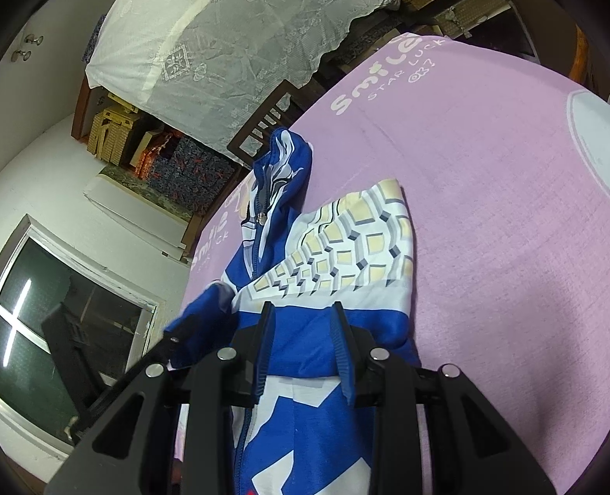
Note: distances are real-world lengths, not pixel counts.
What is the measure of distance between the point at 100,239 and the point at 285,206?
1.419 metres

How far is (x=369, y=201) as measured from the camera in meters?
0.201

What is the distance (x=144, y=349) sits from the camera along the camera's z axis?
1.061 meters

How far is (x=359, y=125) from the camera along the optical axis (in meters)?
0.318

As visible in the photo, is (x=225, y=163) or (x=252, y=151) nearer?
(x=252, y=151)

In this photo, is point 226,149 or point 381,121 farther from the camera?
point 226,149

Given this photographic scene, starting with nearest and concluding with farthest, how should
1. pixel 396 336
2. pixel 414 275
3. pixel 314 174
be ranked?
1. pixel 396 336
2. pixel 414 275
3. pixel 314 174

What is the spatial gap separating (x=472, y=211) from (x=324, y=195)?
0.635 feet

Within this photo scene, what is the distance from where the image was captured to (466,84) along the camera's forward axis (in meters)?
0.176

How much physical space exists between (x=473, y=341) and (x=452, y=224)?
0.082 meters

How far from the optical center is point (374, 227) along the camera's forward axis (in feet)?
0.620

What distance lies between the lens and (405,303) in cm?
13.7

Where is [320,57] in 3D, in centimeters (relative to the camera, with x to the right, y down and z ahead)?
(6.9, -79.7, 77.0)

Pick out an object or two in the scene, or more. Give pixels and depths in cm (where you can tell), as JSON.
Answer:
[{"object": "pink cloth", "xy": [498, 190], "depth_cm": 12.2}, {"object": "window", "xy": [26, 368]}]

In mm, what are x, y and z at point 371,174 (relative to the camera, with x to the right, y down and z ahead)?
(73, -79, 245)

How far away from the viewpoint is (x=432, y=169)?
18.1 cm

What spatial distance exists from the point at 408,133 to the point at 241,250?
294 mm

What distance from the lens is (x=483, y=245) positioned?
0.120 meters
